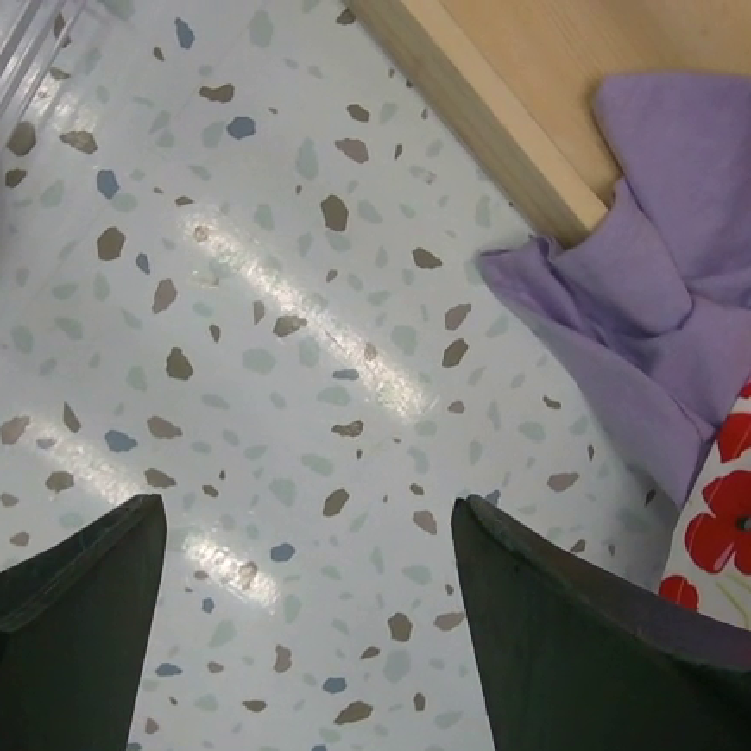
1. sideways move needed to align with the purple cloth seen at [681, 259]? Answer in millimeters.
228 millimeters right.
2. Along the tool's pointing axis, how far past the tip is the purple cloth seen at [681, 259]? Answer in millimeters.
263 millimeters.
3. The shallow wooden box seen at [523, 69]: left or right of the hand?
Right.
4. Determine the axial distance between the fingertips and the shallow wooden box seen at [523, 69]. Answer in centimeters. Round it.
33 centimeters.
